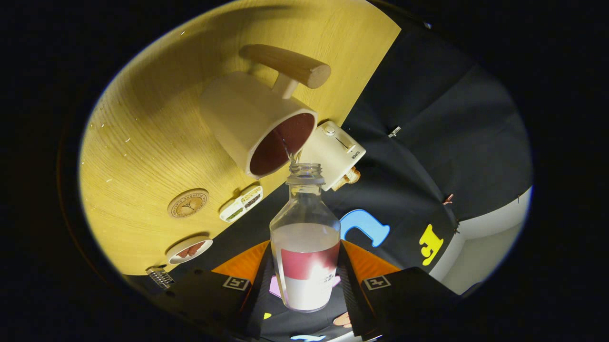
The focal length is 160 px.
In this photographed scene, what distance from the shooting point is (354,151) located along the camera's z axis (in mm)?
449

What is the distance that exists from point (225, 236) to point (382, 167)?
3.379 feet

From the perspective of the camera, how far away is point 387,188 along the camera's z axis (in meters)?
0.907

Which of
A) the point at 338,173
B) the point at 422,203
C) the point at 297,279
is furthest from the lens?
the point at 422,203

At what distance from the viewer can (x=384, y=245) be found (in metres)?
0.751

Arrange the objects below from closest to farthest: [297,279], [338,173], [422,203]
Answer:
1. [297,279]
2. [338,173]
3. [422,203]

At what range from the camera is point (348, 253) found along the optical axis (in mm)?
109

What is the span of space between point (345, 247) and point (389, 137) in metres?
1.192

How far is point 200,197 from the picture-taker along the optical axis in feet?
0.788

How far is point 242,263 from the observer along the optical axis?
91 mm

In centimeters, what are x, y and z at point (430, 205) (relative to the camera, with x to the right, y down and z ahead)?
(97.3, 26.5, 94.7)

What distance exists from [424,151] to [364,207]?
0.708m

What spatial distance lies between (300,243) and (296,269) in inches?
1.07

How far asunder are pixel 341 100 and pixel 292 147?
396 mm

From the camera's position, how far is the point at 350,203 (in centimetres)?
81.5

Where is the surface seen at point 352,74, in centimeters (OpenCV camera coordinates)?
(13.0, -34.4, 34.9)

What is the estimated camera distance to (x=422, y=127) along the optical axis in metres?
0.816

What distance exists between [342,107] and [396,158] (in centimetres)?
76.9

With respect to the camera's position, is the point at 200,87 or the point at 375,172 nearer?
the point at 200,87

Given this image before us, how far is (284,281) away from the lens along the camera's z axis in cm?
10.7

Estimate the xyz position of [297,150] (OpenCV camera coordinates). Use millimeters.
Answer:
(-12, -33, 168)

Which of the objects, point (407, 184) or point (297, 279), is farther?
point (407, 184)

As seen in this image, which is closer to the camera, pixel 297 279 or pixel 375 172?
pixel 297 279
